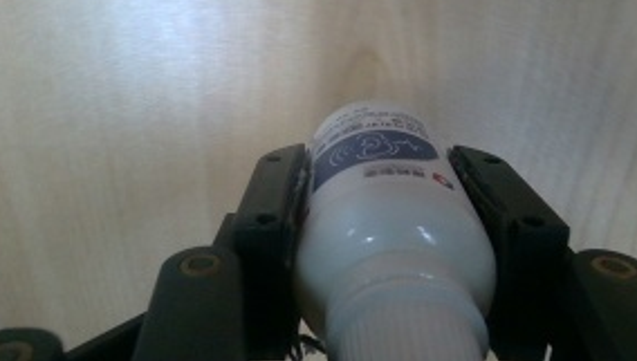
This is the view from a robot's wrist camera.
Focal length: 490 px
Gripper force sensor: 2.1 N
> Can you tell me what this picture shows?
A white plastic bottle with a printed label sits between the two black jaws of a gripper, above a pale wood-grain surface.
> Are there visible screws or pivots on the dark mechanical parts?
Yes, there are.
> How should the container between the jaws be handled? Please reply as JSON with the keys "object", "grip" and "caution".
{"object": "white bottle", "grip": "hold it by both sides of its body", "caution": "squeeze gently and keep it steady so it does not slip or get crushed"}
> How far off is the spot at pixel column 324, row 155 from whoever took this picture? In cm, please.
It's about 9.2 cm away.
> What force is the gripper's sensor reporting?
The gripper's force sensor is reporting 2.1 N.
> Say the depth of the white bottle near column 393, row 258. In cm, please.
Depth: 6.8 cm.
